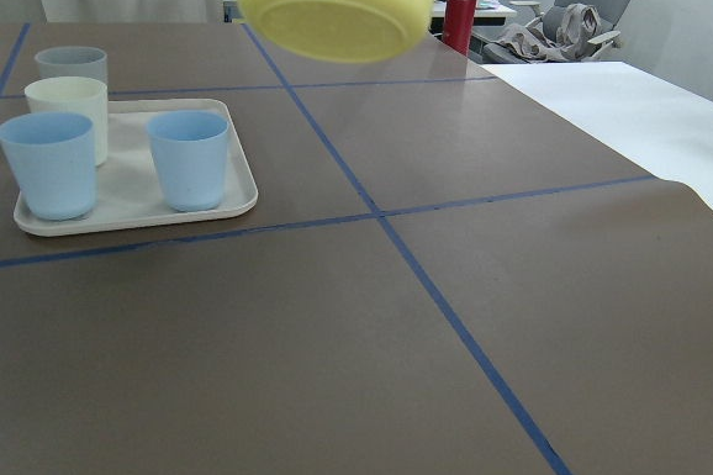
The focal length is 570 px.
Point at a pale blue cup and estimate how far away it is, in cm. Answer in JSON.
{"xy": [47, 147], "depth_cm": 48.7}
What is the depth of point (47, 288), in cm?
46.0
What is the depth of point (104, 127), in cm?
62.2
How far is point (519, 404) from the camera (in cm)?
40.8
